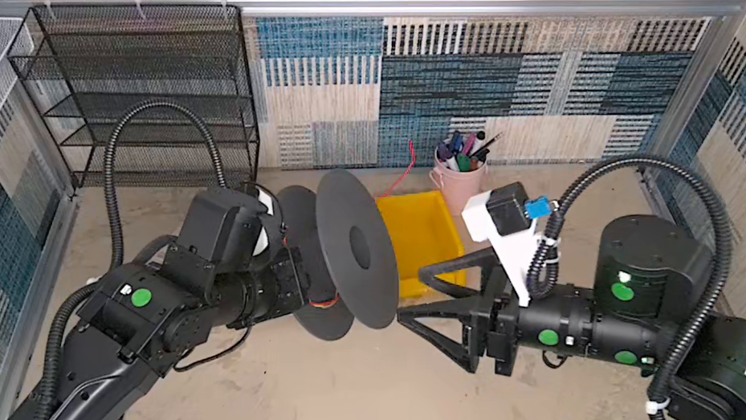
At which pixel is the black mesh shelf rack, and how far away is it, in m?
(140, 88), 1.122 m
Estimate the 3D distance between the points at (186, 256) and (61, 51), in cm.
70.9
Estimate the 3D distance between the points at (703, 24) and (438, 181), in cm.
52.3
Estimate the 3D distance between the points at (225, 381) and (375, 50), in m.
0.62
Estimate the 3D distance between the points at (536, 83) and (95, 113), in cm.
82.9
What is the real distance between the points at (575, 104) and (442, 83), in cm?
27.2
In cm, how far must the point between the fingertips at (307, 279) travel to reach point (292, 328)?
6.2
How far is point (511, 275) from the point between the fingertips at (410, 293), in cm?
10.5
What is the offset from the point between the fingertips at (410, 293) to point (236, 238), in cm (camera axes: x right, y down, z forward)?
-15.3, -5.1, -3.8
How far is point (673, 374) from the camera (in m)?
0.42
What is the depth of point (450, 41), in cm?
107.1
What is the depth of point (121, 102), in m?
1.14
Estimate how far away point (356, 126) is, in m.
1.20
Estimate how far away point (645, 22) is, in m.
1.04
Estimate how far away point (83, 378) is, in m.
0.44
